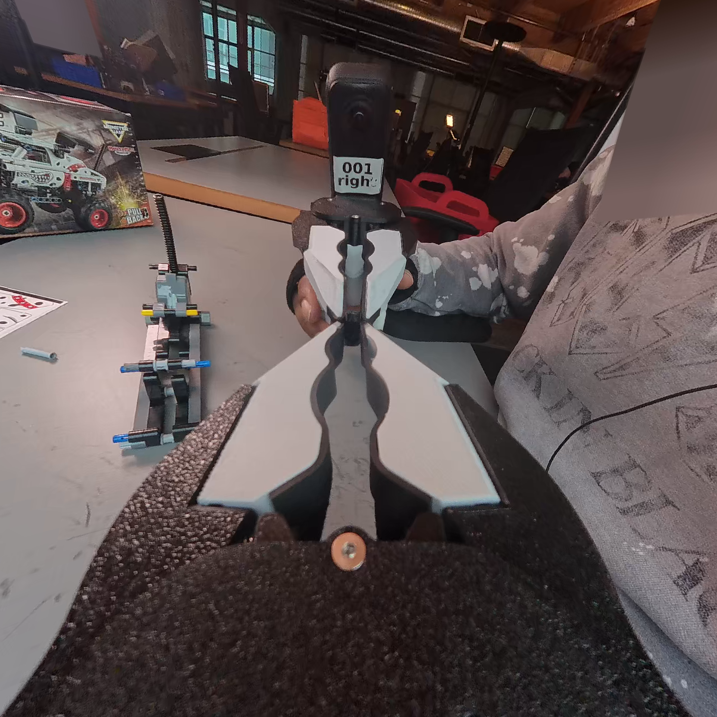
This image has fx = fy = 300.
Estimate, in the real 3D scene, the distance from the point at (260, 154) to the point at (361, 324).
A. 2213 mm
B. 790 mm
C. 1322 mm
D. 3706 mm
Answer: C
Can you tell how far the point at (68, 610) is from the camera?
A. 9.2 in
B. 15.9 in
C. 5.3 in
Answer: C
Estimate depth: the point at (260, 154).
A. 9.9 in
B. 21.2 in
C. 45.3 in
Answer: C
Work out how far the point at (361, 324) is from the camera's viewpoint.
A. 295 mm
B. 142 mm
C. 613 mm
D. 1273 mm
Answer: B
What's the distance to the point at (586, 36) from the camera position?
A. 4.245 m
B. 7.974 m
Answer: A
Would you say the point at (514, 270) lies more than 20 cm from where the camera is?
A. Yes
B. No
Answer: A
